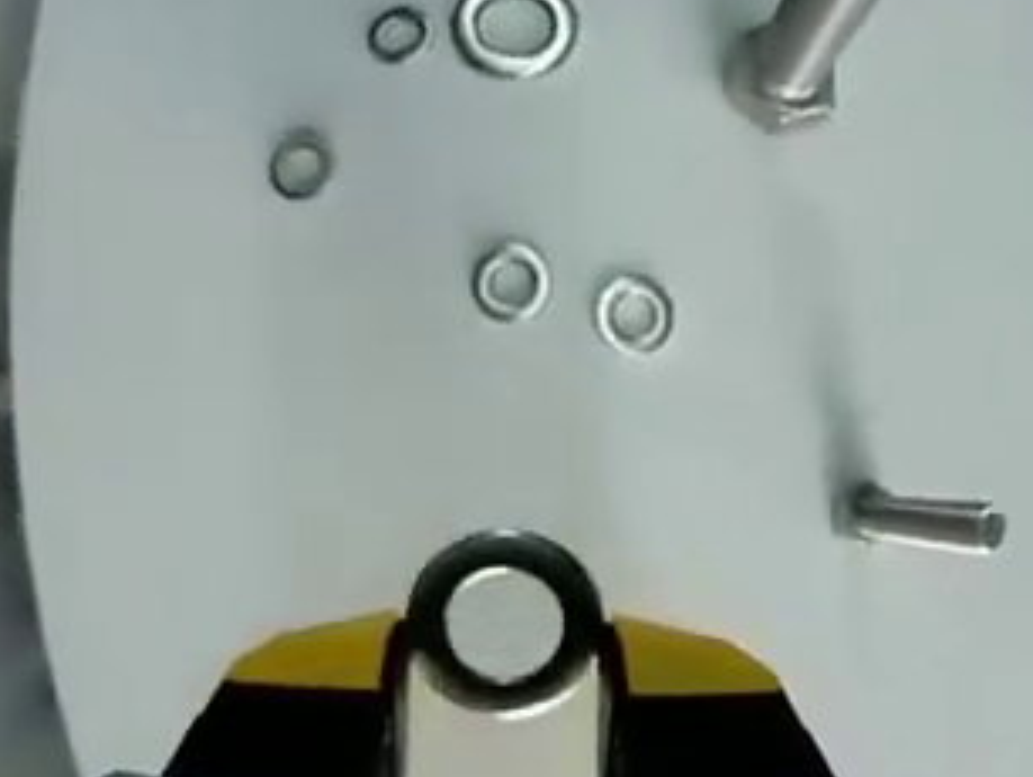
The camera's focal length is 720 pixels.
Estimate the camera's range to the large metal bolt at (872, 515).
roughly 5.7 inches
